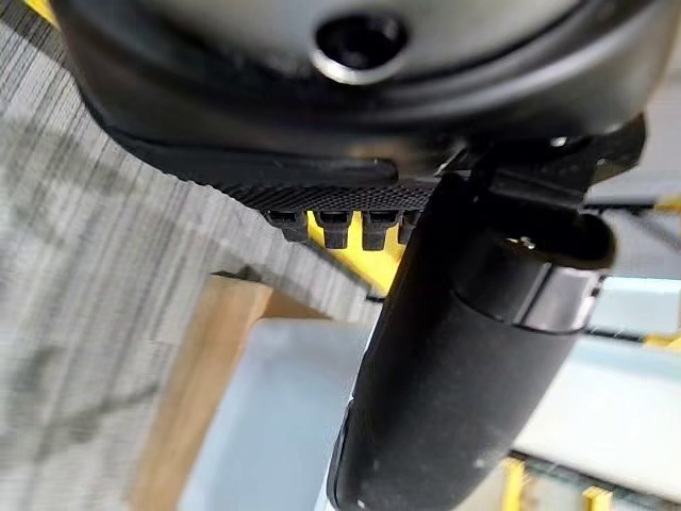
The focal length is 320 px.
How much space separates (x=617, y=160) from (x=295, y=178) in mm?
59

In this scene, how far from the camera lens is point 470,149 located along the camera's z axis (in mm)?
55

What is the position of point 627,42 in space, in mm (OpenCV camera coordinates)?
(32, -28, 38)

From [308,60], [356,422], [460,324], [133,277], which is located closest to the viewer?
[308,60]

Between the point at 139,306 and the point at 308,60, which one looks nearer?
the point at 308,60

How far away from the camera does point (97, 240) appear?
1.843 feet

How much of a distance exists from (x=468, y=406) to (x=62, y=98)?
0.733 m

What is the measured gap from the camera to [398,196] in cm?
9.4

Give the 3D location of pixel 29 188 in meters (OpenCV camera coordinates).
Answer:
(-0.505, -0.127, 0.485)

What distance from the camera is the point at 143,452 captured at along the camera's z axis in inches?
25.03

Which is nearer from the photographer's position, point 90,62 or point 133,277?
point 90,62

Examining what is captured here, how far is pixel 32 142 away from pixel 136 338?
36.5cm

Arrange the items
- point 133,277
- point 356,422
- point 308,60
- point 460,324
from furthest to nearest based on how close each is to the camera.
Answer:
1. point 133,277
2. point 356,422
3. point 460,324
4. point 308,60

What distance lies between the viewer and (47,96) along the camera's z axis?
0.492 meters

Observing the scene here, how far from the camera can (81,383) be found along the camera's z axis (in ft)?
1.837

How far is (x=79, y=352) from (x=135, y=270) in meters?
0.164

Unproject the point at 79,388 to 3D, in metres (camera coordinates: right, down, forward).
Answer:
(-0.488, 0.204, 0.559)

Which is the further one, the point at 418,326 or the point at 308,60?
the point at 418,326

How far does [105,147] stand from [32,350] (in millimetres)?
356

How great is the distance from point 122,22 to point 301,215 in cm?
9.5

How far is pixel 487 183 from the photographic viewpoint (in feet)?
0.192

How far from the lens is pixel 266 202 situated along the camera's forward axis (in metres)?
0.101

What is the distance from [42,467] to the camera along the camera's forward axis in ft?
1.718
